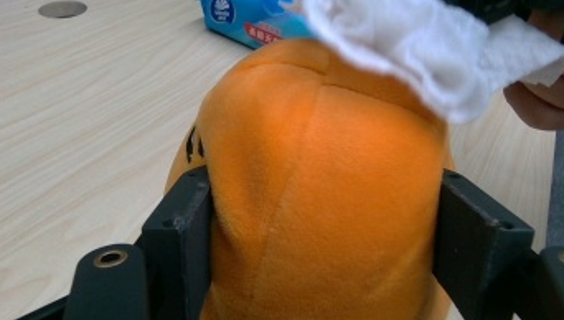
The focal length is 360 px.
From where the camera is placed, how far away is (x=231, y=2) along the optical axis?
35.9cm

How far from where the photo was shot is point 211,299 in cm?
8.6

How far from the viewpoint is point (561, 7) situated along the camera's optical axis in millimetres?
101

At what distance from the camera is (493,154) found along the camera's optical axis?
295 millimetres

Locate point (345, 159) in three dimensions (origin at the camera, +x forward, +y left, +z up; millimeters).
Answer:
(76, -13, 0)

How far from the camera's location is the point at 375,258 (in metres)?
0.076

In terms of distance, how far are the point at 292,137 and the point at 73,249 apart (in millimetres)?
184

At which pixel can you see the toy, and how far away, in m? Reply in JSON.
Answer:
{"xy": [324, 198], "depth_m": 0.075}

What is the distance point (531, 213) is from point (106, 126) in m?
0.324

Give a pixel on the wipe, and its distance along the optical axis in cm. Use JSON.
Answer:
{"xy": [399, 25], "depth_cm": 8.4}

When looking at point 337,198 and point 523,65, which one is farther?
point 523,65

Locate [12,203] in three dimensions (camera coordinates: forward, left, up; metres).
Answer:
(0.222, 0.167, -0.027)

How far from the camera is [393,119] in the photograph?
79 millimetres

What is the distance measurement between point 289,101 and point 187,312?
4.9 cm

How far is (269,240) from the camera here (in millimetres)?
76

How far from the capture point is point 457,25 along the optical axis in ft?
0.283

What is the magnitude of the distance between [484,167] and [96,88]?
331mm

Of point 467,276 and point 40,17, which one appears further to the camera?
point 40,17

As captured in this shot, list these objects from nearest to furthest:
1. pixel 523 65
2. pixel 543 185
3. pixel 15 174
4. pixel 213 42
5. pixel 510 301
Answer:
pixel 510 301 < pixel 523 65 < pixel 15 174 < pixel 543 185 < pixel 213 42
